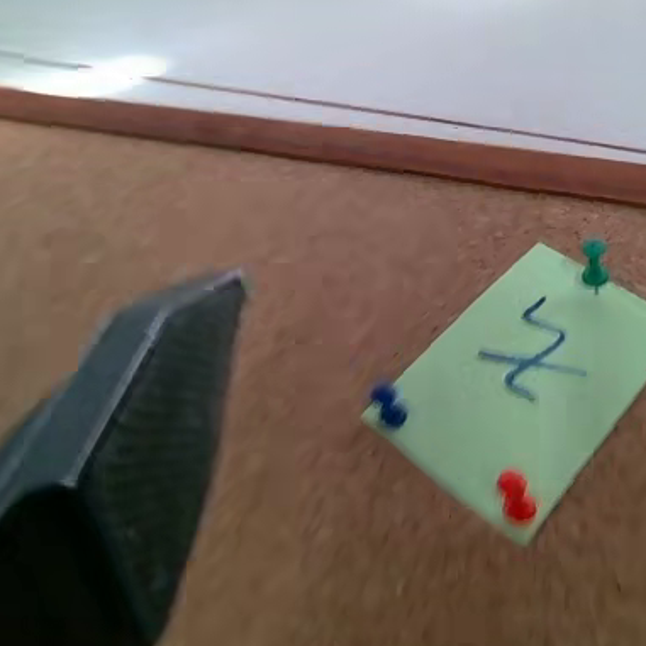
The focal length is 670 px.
Prompt: Find the depth of the blue pushpin located at (394, 414).
(a) 0.115 m
(b) 0.171 m
Response: b

Prompt: Jaw opening for the green note located at (468, 431)?
(a) 0.097 m
(b) 0.186 m
(c) 0.050 m
(d) 0.026 m
Response: c

